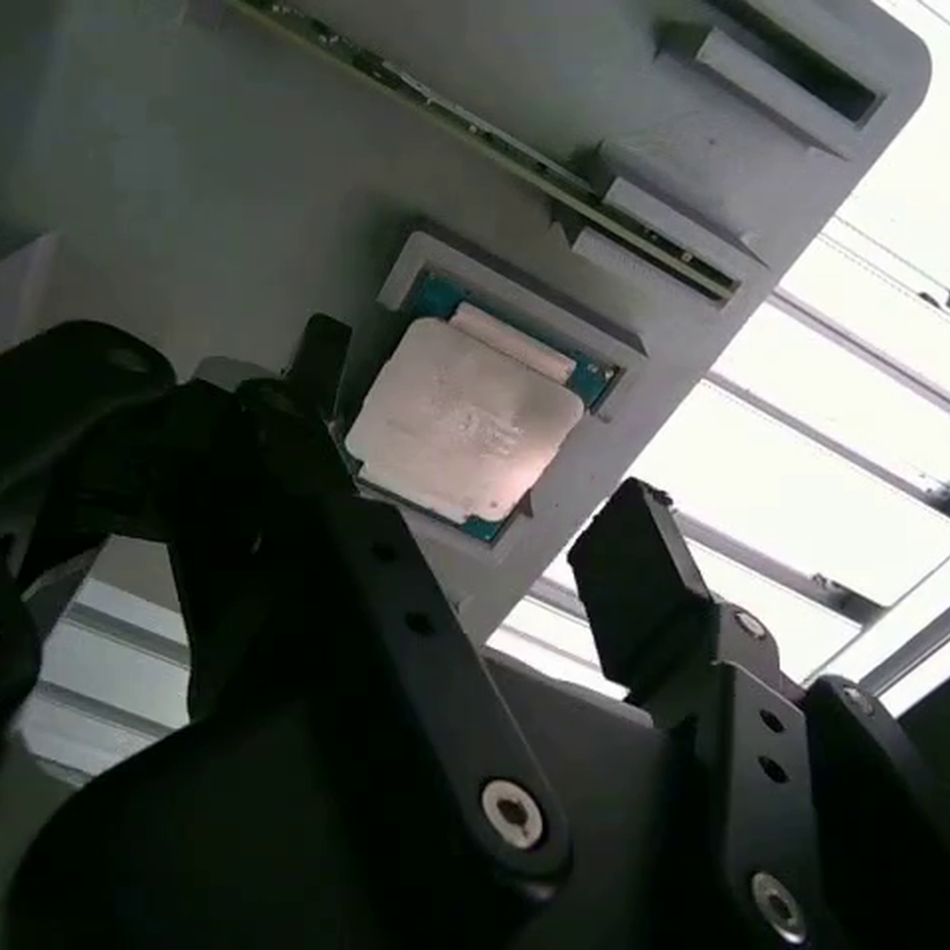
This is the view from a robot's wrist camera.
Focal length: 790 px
- the chip located at (464, 422) physical width (m): 0.043
